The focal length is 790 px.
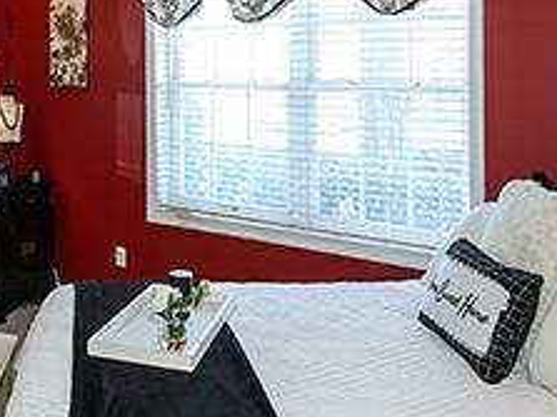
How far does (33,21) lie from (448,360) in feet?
11.8

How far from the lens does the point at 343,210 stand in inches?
159

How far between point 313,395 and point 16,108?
336cm

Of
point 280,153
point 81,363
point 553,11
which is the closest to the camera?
point 81,363

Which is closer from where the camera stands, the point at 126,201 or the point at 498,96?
the point at 498,96

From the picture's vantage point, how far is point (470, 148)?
3.72 meters

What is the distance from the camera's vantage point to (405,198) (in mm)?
3893

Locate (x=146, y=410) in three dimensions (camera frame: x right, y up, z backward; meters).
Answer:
(-0.30, -0.46, -1.83)

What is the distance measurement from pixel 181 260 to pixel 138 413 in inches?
109

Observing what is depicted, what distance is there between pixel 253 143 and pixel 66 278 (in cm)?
162

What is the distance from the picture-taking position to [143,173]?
4617 millimetres

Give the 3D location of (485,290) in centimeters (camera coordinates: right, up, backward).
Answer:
(55, -22, -241)

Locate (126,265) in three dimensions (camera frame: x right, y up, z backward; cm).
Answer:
(-92, -35, -475)

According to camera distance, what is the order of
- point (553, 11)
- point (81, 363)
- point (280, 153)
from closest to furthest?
point (81, 363) < point (553, 11) < point (280, 153)

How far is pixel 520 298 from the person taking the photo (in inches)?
91.6

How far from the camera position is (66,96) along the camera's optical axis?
4.84 metres

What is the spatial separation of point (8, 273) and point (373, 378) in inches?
120

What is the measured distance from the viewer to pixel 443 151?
12.5 ft

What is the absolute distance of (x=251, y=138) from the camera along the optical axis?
4293mm

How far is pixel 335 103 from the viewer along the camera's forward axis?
4008 millimetres

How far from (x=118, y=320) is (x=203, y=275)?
213cm

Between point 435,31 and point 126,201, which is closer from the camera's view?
point 435,31

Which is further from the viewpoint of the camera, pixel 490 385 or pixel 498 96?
pixel 498 96
